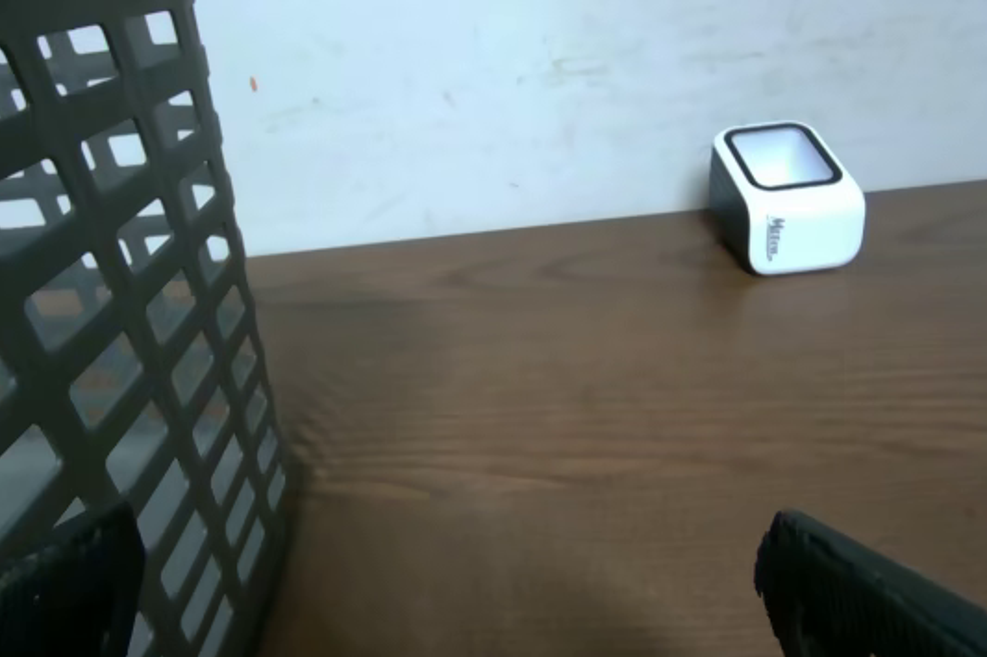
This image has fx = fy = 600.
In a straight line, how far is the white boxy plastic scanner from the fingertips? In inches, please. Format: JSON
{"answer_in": 17.2}
